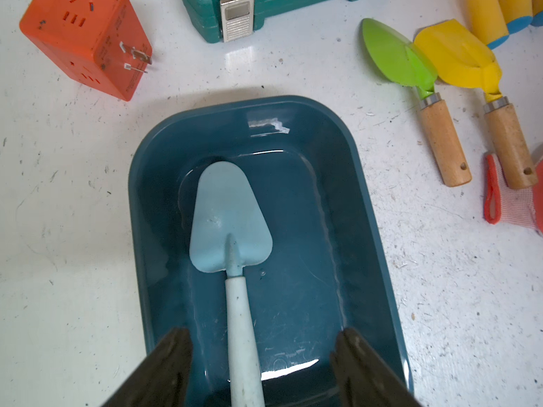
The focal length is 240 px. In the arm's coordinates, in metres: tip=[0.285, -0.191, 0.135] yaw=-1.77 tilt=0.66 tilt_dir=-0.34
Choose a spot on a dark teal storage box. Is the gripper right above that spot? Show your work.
Dark teal storage box: at (206, 25)
Where the gripper would land: (249, 291)
Gap right in the picture: about -0.043 m
Gap up in the picture: about 0.229 m
Picture right, in the arm's axes = (cos(yaw), sin(yaw)) = (cos(-1.77), sin(-1.77)) = (-0.198, -0.980)
Picture up, in the arm's axes = (-sin(yaw), cos(yaw)) = (0.980, -0.198)
Move = gap right * picture right + gap up * picture up = -0.043 * (-0.198, -0.980) + 0.229 * (0.980, -0.198) = (0.233, -0.003) m
Goal = tip + move = (0.285, -0.191) + (0.233, -0.003) = (0.518, -0.194) m
Distance to move = sqrt(0.233^2 + (-0.003)^2) = 0.233 m
Lined up (within 0.02 m)? 0.233 >= 0.02, so no
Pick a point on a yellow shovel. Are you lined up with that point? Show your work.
Yellow shovel: at (463, 59)
Where the gripper would land: (249, 291)
Gap right in the picture: about 0.217 m
Gap up in the picture: about 0.216 m
Picture right, in the arm's axes = (cos(yaw), sin(yaw)) = (cos(-1.77), sin(-1.77)) = (-0.198, -0.980)
Picture up, in the arm's axes = (-sin(yaw), cos(yaw)) = (0.980, -0.198)
Move = gap right * picture right + gap up * picture up = 0.217 * (-0.198, -0.980) + 0.216 * (0.980, -0.198) = (0.169, -0.255) m
Goal = tip + move = (0.285, -0.191) + (0.169, -0.255) = (0.454, -0.446) m
Distance to move = sqrt(0.169^2 + (-0.255)^2) = 0.306 m
Lined up (within 0.02 m)? 0.306 >= 0.02, so no
